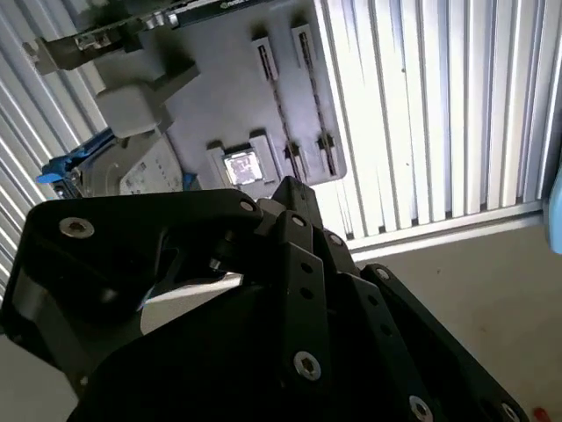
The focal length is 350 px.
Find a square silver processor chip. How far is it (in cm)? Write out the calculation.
Location: (242, 164)
Edges: (228, 172), (259, 163)
Span in pixels = √((259 - 228)² + (172 - 163)²) = 32 px
Real span ≈ 3.5 cm
Depth = focal length · real span / span in pixels = 350 · 3.5 / 32 = 38.3 cm
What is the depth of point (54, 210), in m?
0.072
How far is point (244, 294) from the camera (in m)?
0.084
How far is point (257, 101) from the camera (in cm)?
33.8
